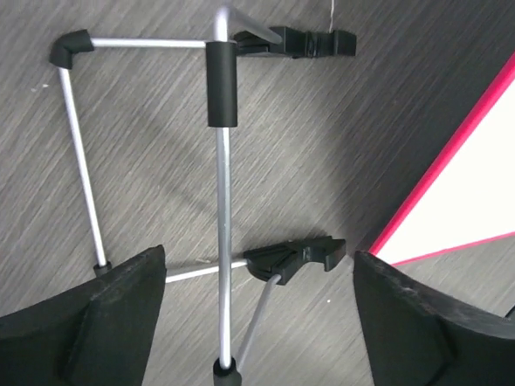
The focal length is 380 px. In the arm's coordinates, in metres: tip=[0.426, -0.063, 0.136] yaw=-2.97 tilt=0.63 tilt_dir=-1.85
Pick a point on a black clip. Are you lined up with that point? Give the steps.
Black clip: at (278, 259)
Spot straight below the gripper: (208, 187)
Offset right in the image ~ 0.044 m
Offset up in the image ~ -0.051 m
Image right, in the arm's axes = (cos(yaw), sin(yaw)) = (cos(-2.97), sin(-2.97)) = (-0.985, -0.171)
Image up, in the arm's axes = (-sin(yaw), cos(yaw)) = (0.171, -0.985)
Move = offset right * image right + offset up * image up = 0.044 * (-0.985, -0.171) + (-0.051) * (0.171, -0.985) = (-0.052, 0.043) m
Target = tip + move = (0.426, -0.063) + (-0.052, 0.043) = (0.374, -0.020) m
Distance to move = sqrt((-0.052)**2 + 0.043**2) = 0.067 m
Lined up (within 0.02 m)? 0.067 >= 0.02, so no
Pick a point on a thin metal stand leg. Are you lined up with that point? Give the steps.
Thin metal stand leg: at (65, 79)
Spot straight below the gripper: (208, 187)
Offset right in the image ~ -0.076 m
Offset up in the image ~ 0.069 m
Image right, in the arm's axes = (cos(yaw), sin(yaw)) = (cos(-2.97), sin(-2.97)) = (-0.985, -0.171)
Image up, in the arm's axes = (-sin(yaw), cos(yaw)) = (0.171, -0.985)
Move = offset right * image right + offset up * image up = -0.076 * (-0.985, -0.171) + 0.069 * (0.171, -0.985) = (0.087, -0.055) m
Target = tip + move = (0.426, -0.063) + (0.087, -0.055) = (0.513, -0.118) m
Distance to move = sqrt(0.087**2 + (-0.055)**2) = 0.103 m
Lined up (within 0.02 m)? 0.103 >= 0.02, so no
